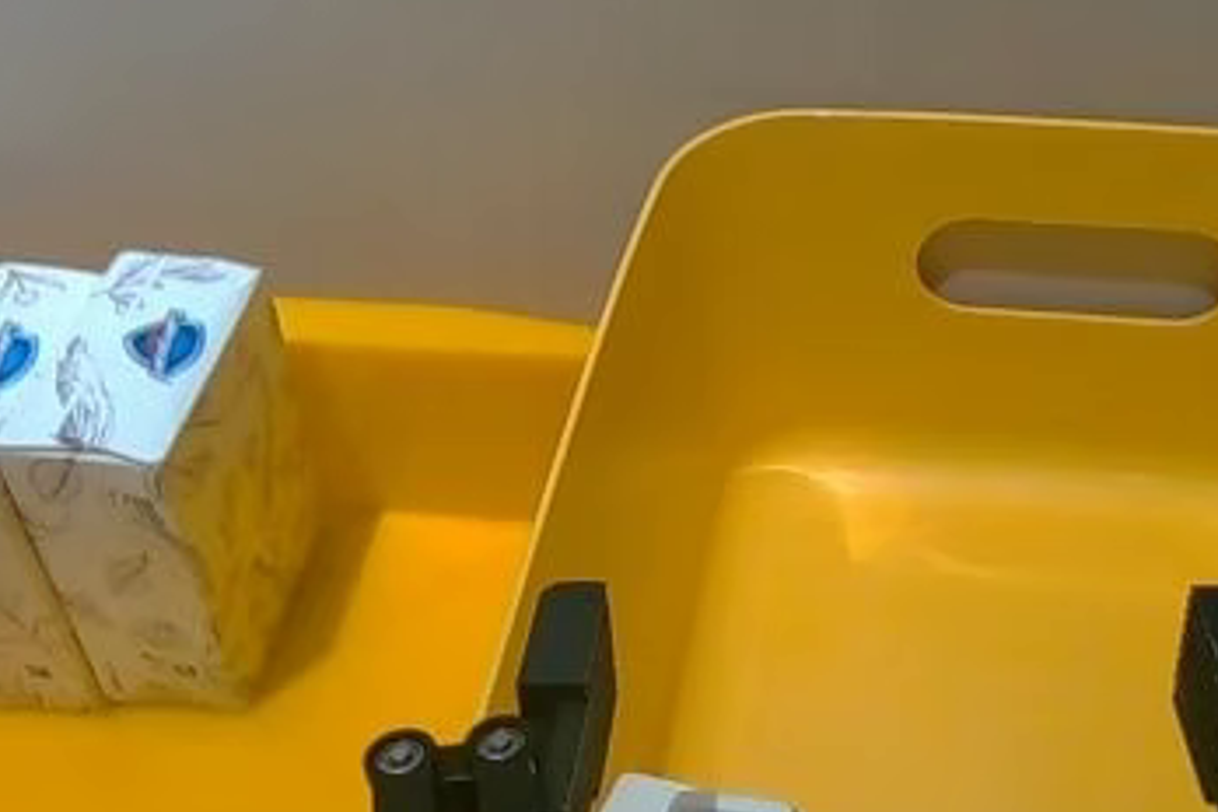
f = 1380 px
Question: Compute the depth of the small yellow bin at (x=897, y=526) in camera coordinates. Report lengths in millimeters.
Answer: 388

Question: The beige-patterned carton at (x=152, y=460): how long? Report lengths in millimeters.
Answer: 108

Question: Please tell me the depth of the beige-patterned carton at (x=152, y=460) as seen from the camera. Report lengths in millimeters.
Answer: 275

